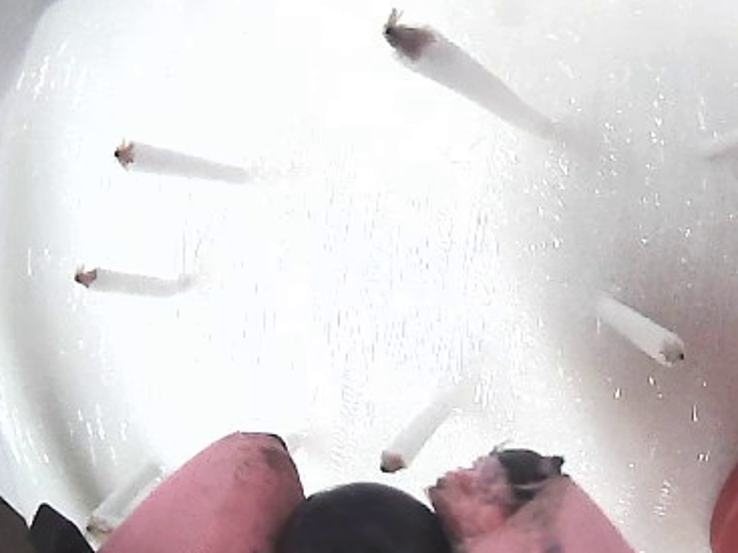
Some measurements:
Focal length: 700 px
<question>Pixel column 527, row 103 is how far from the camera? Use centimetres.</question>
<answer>15.8 centimetres</answer>
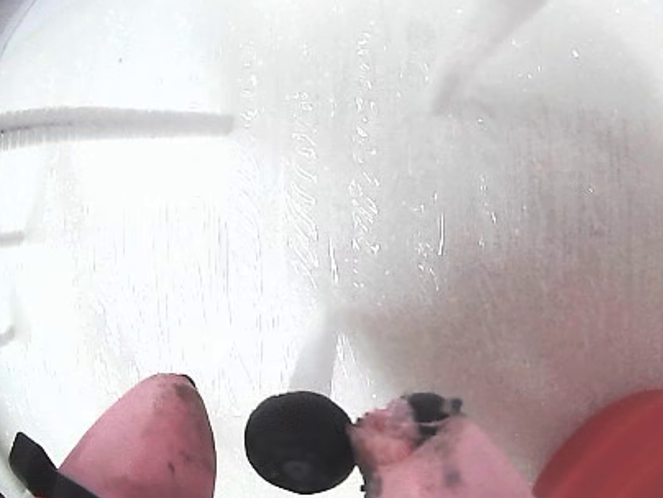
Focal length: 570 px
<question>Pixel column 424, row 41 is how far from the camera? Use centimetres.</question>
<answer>14.5 centimetres</answer>
